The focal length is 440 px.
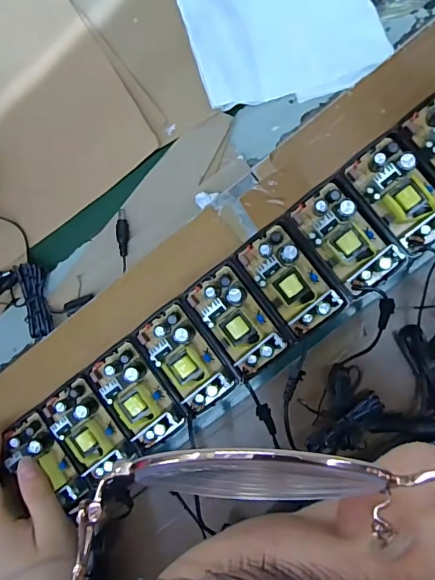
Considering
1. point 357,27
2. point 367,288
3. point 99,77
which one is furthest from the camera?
point 99,77

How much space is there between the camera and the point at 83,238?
0.413 m

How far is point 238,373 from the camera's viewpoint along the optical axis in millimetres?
322

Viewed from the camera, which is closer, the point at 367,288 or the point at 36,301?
the point at 367,288

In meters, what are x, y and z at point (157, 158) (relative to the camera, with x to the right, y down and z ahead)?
(-0.053, -0.117, 0.388)

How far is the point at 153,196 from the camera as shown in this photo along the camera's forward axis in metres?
0.389

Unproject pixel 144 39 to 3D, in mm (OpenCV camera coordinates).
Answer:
(-66, -225, 392)

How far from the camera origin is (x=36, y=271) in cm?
40.4

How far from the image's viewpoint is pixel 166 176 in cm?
38.7

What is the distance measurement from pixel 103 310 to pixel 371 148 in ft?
0.772

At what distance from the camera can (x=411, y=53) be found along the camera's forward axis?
31.2 centimetres

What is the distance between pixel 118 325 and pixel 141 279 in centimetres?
4.1

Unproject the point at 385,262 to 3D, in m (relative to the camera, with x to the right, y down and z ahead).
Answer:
(0.113, -0.019, 0.294)

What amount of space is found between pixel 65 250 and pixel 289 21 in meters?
0.281

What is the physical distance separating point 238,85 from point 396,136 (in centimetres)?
13.9

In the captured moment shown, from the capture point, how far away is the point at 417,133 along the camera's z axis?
0.306 metres

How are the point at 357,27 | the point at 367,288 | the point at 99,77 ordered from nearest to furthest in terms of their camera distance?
the point at 367,288, the point at 357,27, the point at 99,77

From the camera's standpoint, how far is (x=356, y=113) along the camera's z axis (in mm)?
319

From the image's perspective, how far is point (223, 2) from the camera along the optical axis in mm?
363

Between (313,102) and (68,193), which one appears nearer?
(313,102)

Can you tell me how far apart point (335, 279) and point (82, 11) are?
32.8 centimetres

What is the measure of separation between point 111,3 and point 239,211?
236mm

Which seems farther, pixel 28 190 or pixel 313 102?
pixel 28 190
